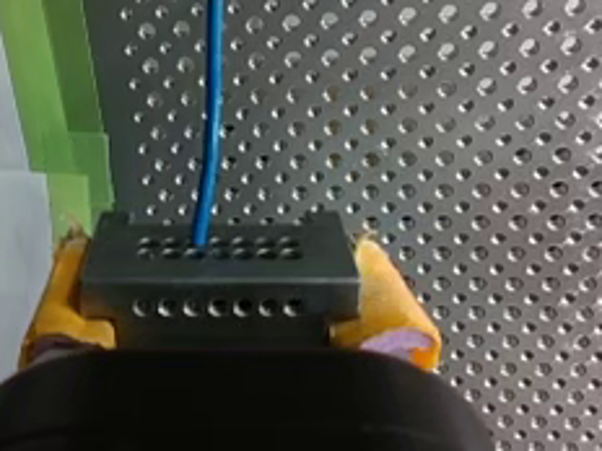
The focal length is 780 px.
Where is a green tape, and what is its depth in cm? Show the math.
Pixel: (35, 16)
Opposite edges: (3, 34), (84, 21)
Apparent span = √((84 - 3)² + (34 - 21)²) = 82 px
Actual span ≈ 4.9 cm
Depth = focal length · actual span / apparent span = 780 · 4.9 / 82 = 46.6 cm
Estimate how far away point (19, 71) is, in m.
0.451
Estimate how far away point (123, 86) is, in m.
0.445
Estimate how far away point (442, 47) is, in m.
0.414
